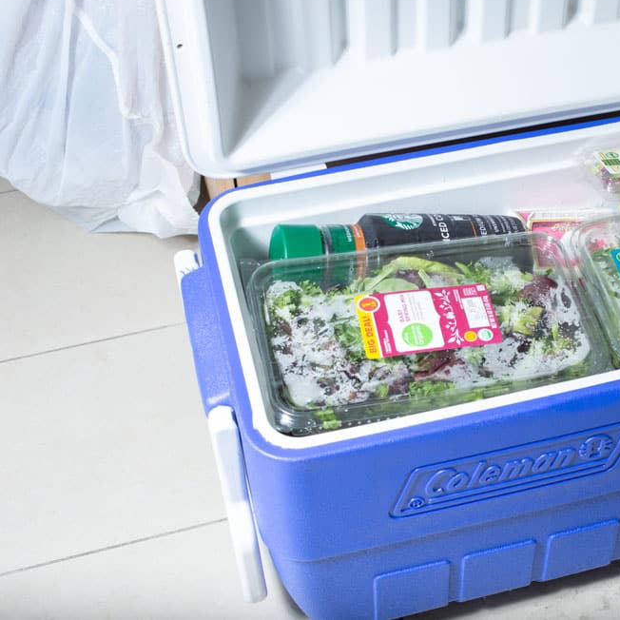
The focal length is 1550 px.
The clear plastic salad container @ <418, 327> from the green bottle cap @ <296, 242>, distance? Reply in plain English. -> 0.16 metres
What's the distance from my viewpoint to the clear plastic salad container @ <418, 327>? Reply in plain English. -> About 1.35 metres from the camera.
Measure the straight-line distance from the telescoping pull handle @ <221, 422> to the coleman embossed logo @ <512, 470>. Reply in plain English. -> Roughly 0.25 metres.
Compared with the coleman embossed logo @ <512, 470>, is the point at <101, 450> closer to the camera? Yes or no? -> no
